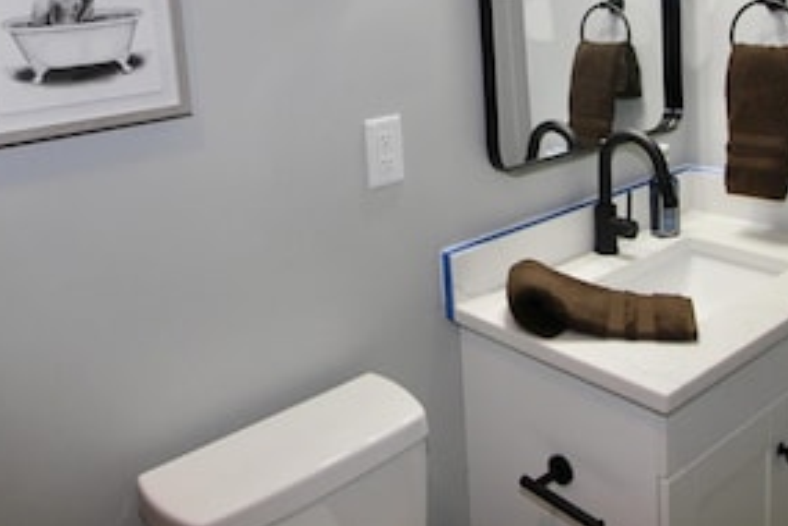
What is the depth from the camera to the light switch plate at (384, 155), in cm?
144.9
